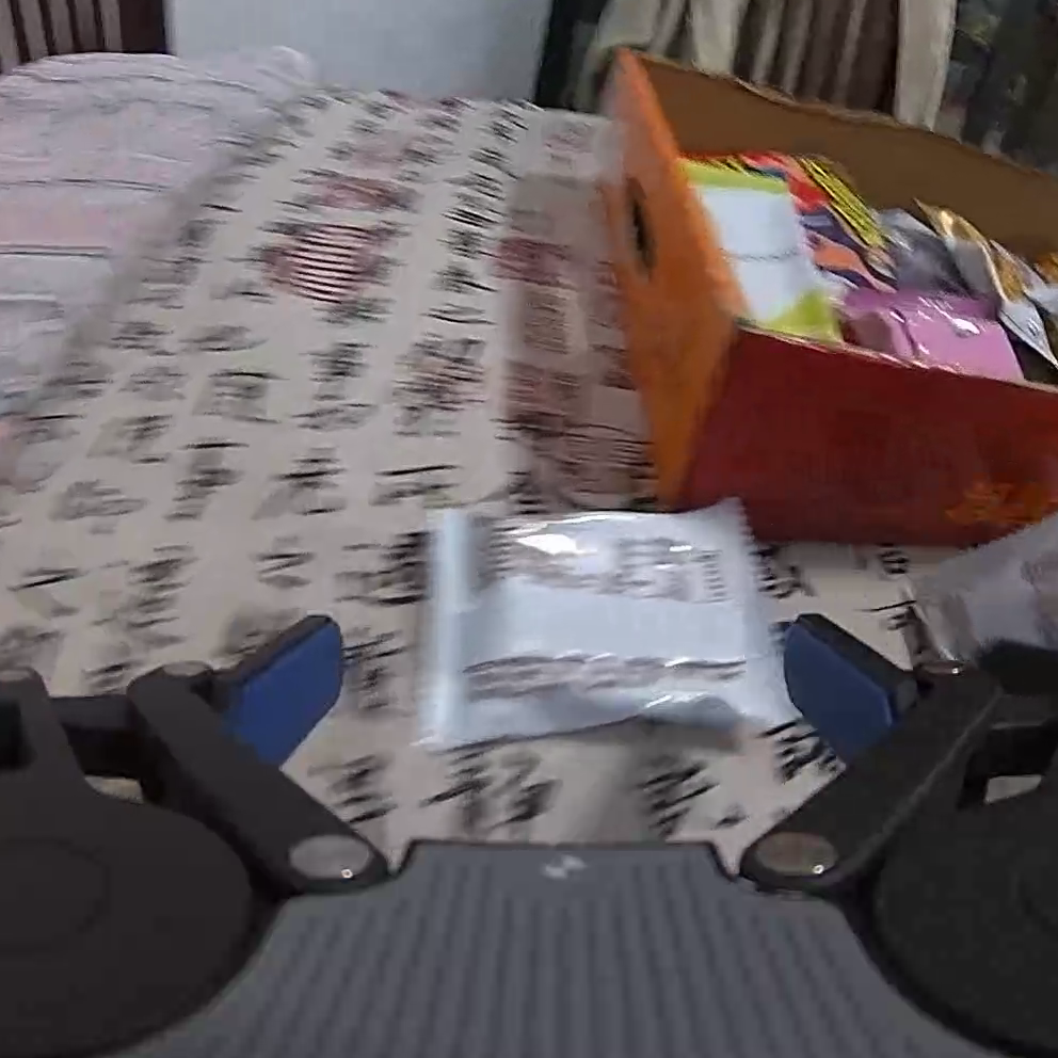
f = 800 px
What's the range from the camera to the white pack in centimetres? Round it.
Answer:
18 cm
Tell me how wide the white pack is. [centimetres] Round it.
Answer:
5 cm
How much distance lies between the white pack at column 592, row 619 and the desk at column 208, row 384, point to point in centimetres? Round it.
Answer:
14 cm
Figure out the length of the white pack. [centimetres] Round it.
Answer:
8 cm
